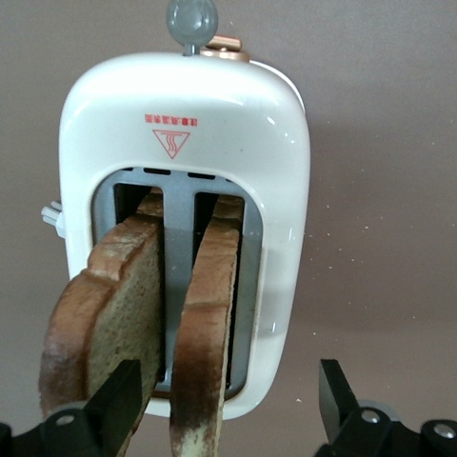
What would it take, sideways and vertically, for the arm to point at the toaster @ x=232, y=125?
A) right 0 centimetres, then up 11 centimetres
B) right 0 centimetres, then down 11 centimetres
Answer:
A
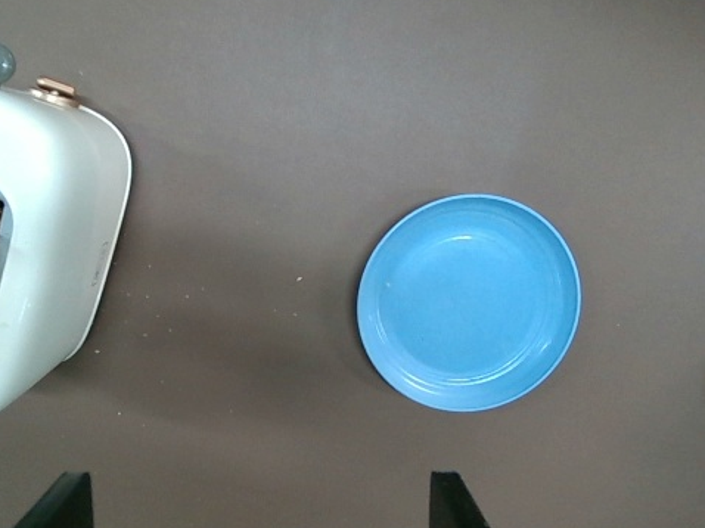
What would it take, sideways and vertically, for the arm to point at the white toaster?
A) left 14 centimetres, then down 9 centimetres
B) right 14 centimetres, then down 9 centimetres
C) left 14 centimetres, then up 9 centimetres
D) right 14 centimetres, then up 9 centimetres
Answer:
C
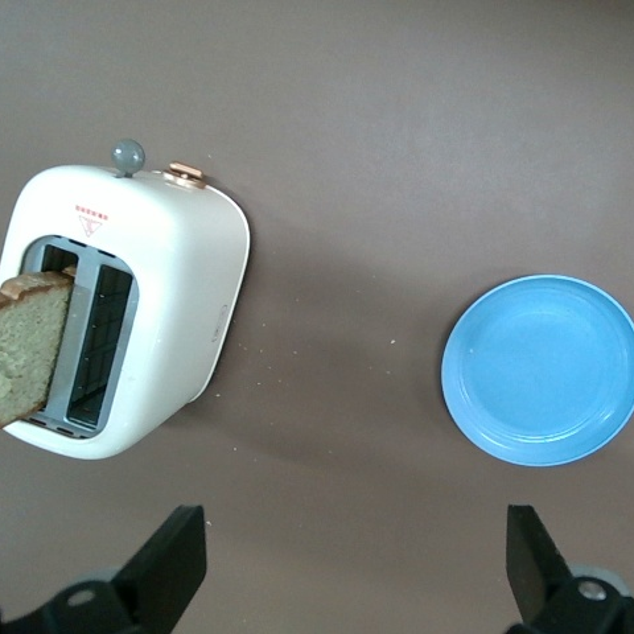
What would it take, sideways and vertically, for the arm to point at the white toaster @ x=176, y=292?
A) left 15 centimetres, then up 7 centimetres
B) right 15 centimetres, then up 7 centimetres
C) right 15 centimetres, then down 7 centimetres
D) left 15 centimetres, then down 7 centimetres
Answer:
A
